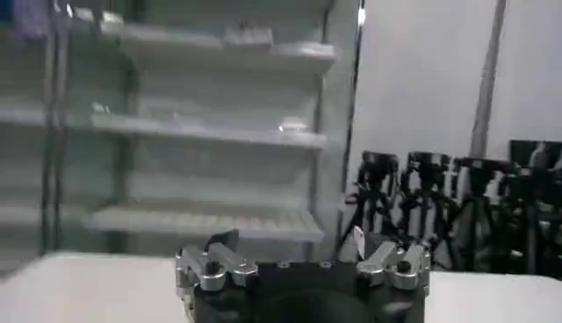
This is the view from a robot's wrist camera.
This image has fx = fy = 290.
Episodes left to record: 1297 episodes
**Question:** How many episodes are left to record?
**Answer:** 1297 episodes

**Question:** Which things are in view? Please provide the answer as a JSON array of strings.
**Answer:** ["shelves", "black tripod-like stands", "white tabletop", "gripper", "wall"]

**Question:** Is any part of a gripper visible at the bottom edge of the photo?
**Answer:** Yes, part of a gripper is visible at the bottom edge.

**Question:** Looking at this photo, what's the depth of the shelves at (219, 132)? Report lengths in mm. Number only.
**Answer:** 1083

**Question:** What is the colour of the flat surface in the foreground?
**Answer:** The flat surface in the foreground is white.

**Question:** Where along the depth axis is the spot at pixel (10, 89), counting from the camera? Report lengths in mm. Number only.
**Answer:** 1205

